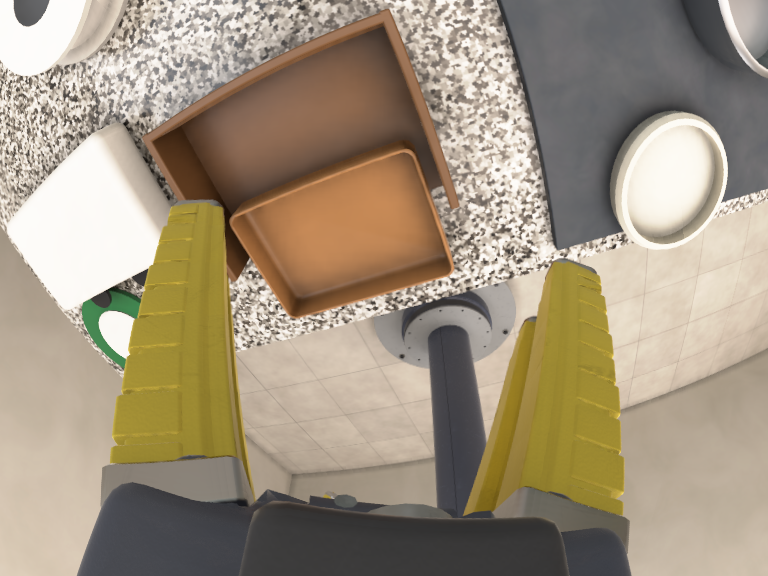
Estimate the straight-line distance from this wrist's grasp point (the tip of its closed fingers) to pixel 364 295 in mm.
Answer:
233

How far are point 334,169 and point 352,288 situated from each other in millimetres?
134

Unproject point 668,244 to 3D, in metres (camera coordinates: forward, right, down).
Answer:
(0.322, 0.297, -0.045)

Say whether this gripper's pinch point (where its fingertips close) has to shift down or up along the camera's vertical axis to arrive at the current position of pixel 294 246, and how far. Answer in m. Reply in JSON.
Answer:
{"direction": "up", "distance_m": 0.036}

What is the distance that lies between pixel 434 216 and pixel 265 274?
0.566 feet

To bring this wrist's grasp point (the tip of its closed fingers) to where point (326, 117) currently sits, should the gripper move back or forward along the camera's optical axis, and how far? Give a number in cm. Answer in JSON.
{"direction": "forward", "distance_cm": 15.4}

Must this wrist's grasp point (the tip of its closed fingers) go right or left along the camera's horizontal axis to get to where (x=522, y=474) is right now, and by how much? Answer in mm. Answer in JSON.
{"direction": "right", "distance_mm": 26}

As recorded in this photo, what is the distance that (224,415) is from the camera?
64 mm

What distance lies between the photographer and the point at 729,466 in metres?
1.278

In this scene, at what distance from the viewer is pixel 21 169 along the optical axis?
12.57 inches

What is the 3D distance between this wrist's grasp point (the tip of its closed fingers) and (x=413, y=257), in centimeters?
23.7

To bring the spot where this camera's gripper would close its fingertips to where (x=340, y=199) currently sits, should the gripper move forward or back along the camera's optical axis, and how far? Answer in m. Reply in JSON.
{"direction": "forward", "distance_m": 0.198}

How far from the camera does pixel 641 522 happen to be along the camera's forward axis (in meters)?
1.341

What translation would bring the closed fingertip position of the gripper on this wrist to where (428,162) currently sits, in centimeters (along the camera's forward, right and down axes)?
(17.7, 3.9, -10.5)

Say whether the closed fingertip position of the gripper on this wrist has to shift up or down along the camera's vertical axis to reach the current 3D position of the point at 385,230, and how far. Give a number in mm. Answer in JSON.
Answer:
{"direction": "up", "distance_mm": 49}

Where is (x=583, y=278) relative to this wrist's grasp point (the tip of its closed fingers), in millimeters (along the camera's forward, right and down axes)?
(-22, 71, 2)

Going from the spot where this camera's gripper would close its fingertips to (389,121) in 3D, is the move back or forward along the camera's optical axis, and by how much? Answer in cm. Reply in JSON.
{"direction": "forward", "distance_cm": 15.5}

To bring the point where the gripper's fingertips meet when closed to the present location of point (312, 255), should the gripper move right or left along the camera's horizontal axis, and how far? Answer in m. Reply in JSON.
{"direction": "left", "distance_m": 0.072}

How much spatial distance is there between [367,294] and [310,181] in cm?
12.7

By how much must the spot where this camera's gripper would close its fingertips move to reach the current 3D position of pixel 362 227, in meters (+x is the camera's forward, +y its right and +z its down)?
(0.215, -0.021, -0.052)
